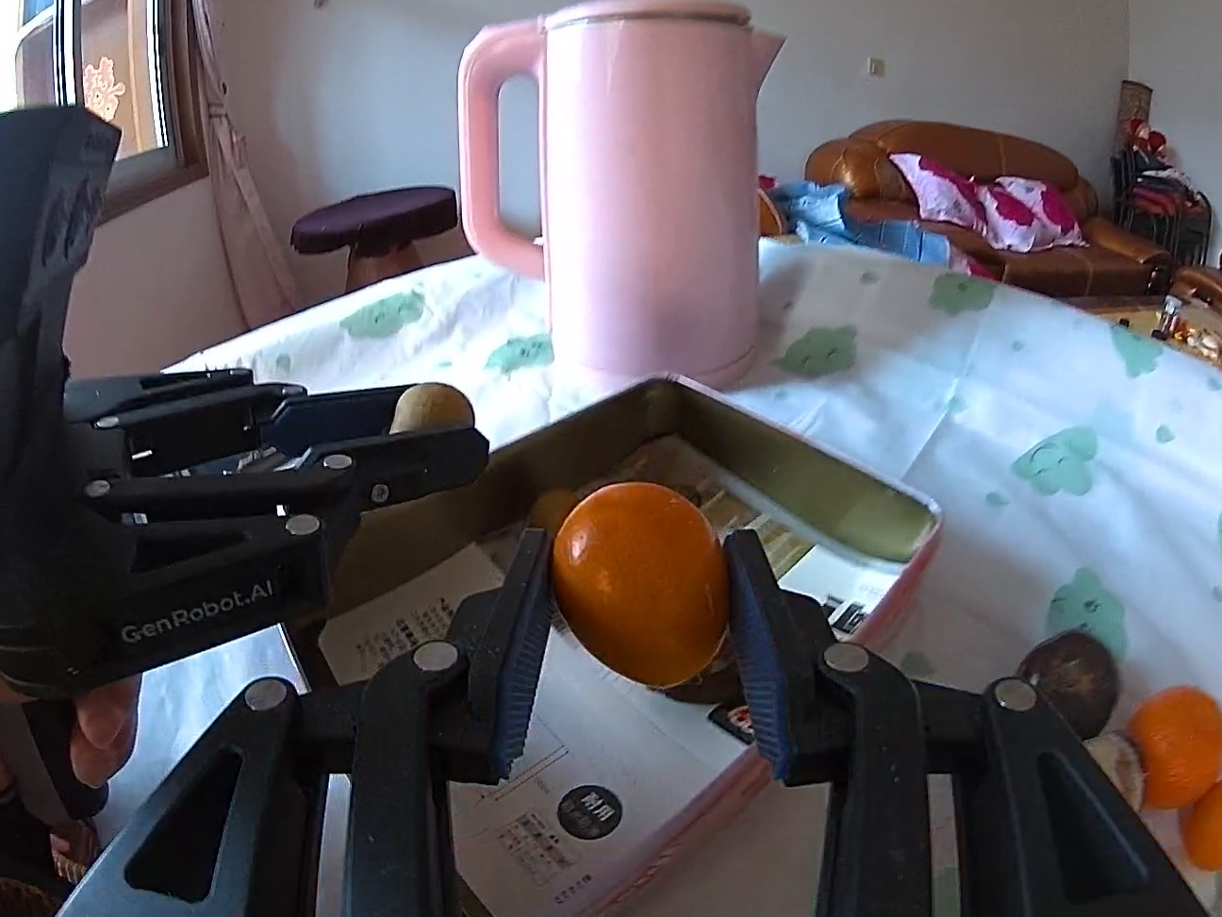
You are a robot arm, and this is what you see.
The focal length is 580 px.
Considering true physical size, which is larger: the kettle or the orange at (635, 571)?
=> The kettle.
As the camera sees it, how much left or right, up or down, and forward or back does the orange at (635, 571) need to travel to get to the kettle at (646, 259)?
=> 0.6 centimeters to the right, then 10.7 centimeters up, then 21.4 centimeters forward.
